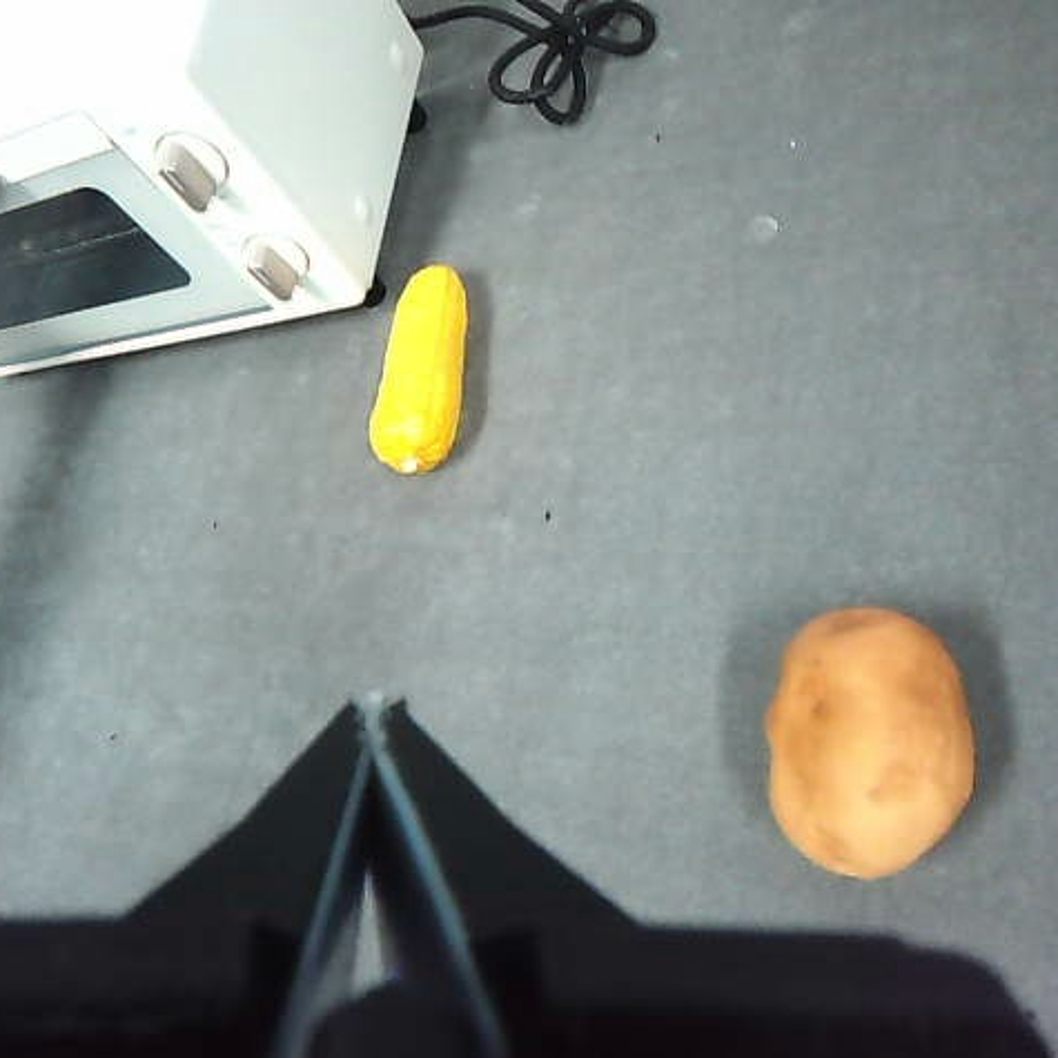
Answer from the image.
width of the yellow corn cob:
0.043 m.
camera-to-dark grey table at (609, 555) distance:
0.466 m.
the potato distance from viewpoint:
0.325 m.
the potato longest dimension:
0.091 m.
